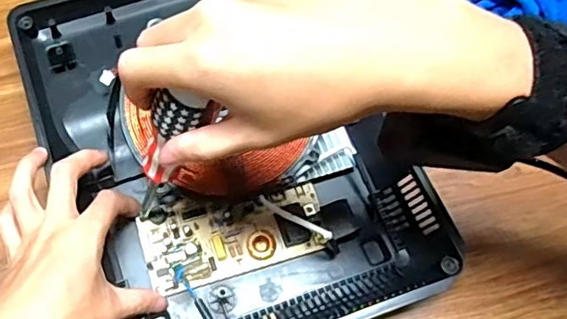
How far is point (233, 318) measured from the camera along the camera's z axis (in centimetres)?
42.6

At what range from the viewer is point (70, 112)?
0.46 m

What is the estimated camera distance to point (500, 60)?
25.6cm

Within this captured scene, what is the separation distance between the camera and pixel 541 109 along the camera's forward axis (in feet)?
0.84

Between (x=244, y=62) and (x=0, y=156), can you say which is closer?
(x=244, y=62)

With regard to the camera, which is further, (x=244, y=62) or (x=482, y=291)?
(x=482, y=291)

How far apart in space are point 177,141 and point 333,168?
19.4 centimetres

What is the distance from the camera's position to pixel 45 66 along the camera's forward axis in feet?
1.55

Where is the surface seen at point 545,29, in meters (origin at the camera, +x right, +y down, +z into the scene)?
(0.114, -0.058, 0.268)

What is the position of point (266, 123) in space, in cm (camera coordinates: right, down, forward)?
(-0.9, -1.7, 26.5)

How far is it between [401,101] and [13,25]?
360mm

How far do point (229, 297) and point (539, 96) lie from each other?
0.27 metres

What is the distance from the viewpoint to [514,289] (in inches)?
18.92

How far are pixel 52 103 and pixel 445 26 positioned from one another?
334 millimetres

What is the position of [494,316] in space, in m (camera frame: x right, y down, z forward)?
(0.162, 0.123, 0.470)

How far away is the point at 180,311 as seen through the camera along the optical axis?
0.42 m

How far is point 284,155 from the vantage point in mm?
443

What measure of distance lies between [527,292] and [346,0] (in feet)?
1.07

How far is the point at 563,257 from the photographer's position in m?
0.49

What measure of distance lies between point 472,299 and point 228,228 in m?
0.20

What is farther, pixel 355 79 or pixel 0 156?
pixel 0 156
